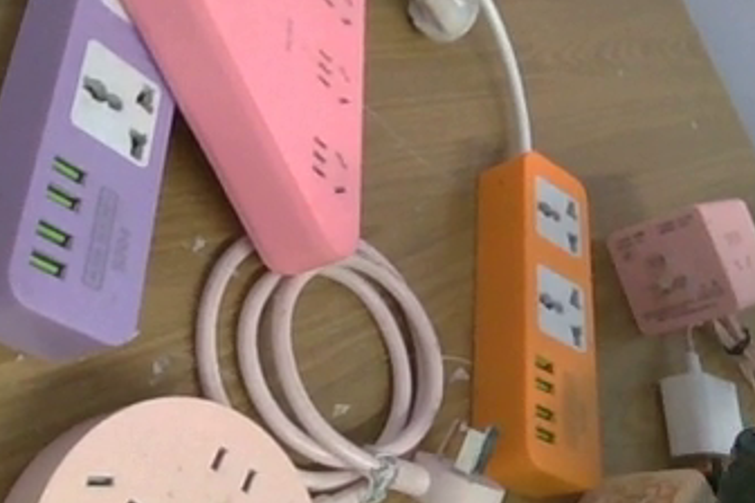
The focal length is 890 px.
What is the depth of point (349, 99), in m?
0.356
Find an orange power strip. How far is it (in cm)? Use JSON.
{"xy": [535, 369], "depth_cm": 37.4}
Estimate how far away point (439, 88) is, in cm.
46.5
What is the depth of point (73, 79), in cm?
27.7
